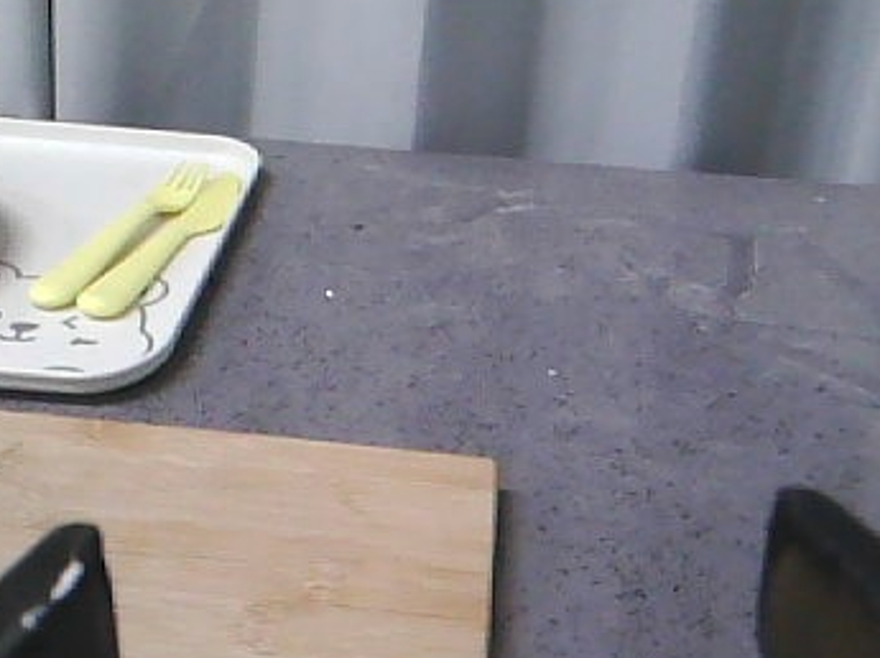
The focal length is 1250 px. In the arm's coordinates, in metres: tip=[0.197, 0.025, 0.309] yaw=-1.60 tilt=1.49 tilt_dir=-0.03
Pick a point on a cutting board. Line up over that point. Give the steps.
Cutting board: at (304, 585)
Where the gripper would land: below the image
Offset right in the image ≈ -0.039 m
Offset up in the image ≈ 0.218 m
Image right, in the arm's axes = (cos(yaw), sin(yaw)) = (cos(-1.60), sin(-1.60)) = (-0.029, -1.000)
Image up, in the arm's axes = (-sin(yaw), cos(yaw)) = (1.000, -0.029)
Move = offset right * image right + offset up * image up = -0.039 * (-0.029, -1.000) + 0.218 * (1.000, -0.029) = (0.219, 0.033) m
Target = tip + move = (0.197, 0.025) + (0.219, 0.033) = (0.416, 0.058) m
Distance to move = sqrt(0.219^2 + 0.033^2) = 0.221 m
Lined up before moving (within 0.02 m)? 0.221 >= 0.02, so no
